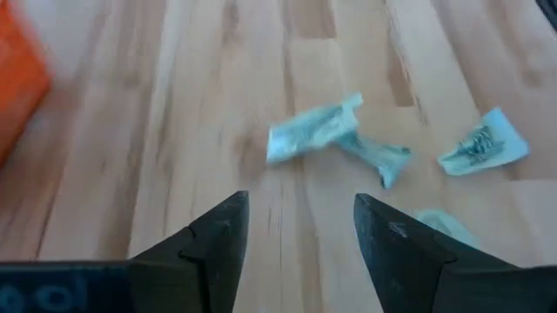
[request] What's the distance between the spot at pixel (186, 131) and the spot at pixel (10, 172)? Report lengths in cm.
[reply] Around 10.2 cm
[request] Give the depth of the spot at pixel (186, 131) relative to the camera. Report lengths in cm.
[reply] Around 18.1 cm
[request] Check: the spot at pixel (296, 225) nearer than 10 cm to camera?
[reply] Nope
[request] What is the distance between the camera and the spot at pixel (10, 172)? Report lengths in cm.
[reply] Around 16.2 cm
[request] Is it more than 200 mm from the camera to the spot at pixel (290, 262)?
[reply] Nope
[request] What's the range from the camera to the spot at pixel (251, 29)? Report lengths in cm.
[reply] Around 22.6 cm
